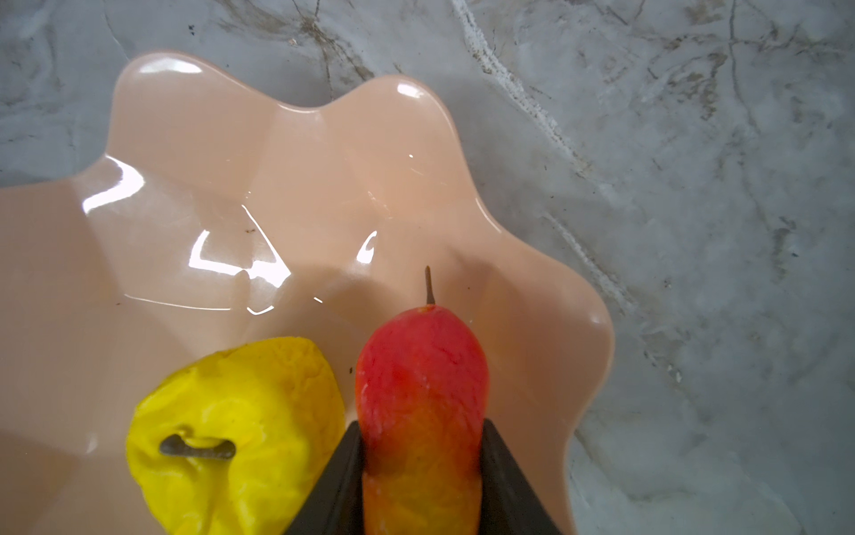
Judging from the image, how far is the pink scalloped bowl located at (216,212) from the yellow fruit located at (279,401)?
3.6 inches

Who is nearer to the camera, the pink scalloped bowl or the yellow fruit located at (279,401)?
the yellow fruit

